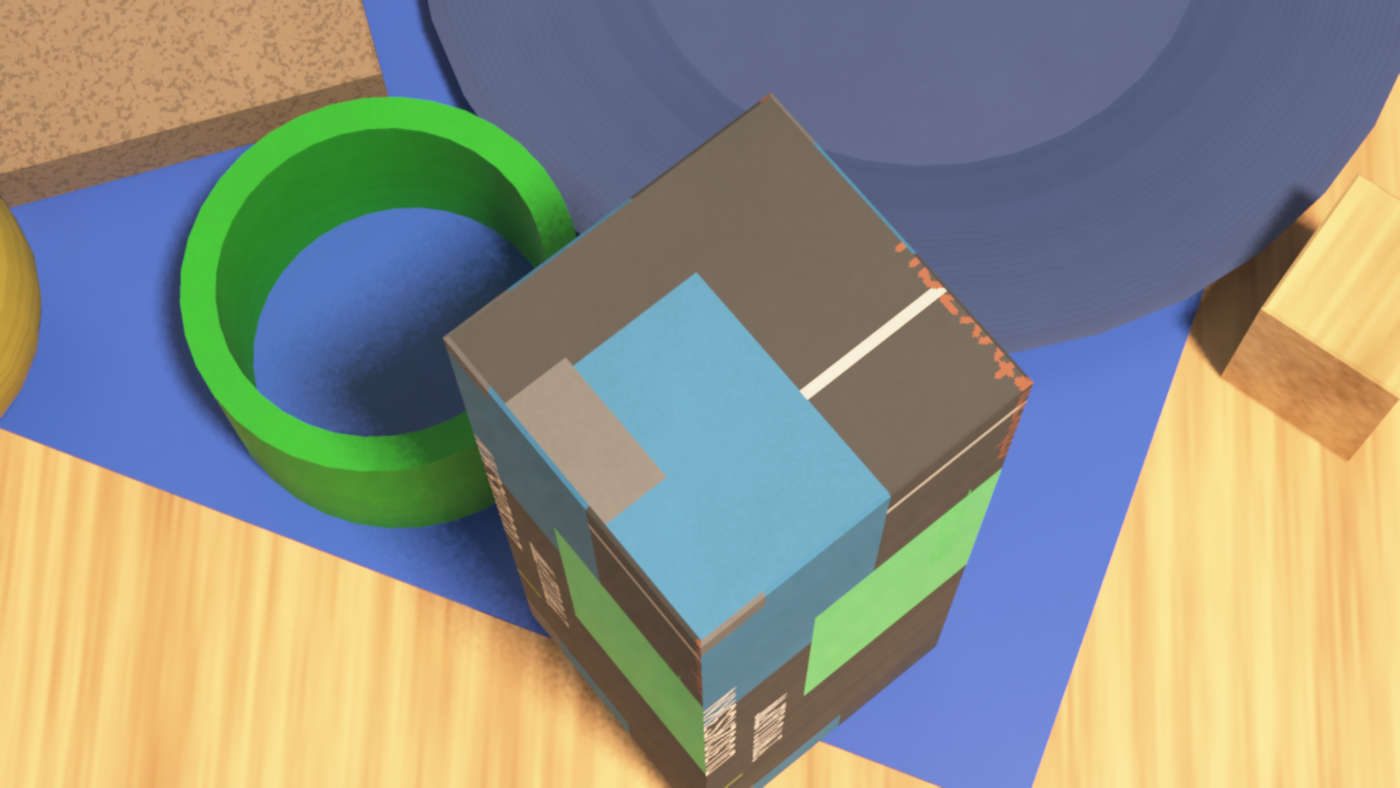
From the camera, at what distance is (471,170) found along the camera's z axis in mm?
585

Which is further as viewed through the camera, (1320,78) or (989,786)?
(1320,78)

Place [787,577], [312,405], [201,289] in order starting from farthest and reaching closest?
[312,405] → [201,289] → [787,577]

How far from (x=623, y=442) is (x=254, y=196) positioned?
20.8 cm

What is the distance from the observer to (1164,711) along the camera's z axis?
1.898ft

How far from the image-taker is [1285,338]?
56.3cm

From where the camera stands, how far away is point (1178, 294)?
1.948ft

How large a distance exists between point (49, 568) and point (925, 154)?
0.239 m

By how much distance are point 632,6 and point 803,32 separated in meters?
0.045

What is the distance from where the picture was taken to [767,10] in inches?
24.87

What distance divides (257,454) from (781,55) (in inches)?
6.64

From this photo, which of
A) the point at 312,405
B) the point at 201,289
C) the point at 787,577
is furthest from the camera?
the point at 312,405

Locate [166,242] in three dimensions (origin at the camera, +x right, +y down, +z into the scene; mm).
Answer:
(-134, -38, 617)

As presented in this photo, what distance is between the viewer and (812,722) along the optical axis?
540 mm

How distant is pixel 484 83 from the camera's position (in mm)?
614

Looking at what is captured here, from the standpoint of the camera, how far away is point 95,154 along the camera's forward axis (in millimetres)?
606

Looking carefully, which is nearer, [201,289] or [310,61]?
[201,289]

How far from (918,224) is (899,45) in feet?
0.172

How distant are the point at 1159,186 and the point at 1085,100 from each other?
0.105 ft

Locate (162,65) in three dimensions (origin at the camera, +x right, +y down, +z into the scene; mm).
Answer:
(-134, -82, 610)

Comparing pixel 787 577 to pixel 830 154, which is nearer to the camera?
pixel 787 577

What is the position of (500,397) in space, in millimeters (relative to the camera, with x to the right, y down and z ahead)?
(-32, 1, 397)

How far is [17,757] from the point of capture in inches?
22.75
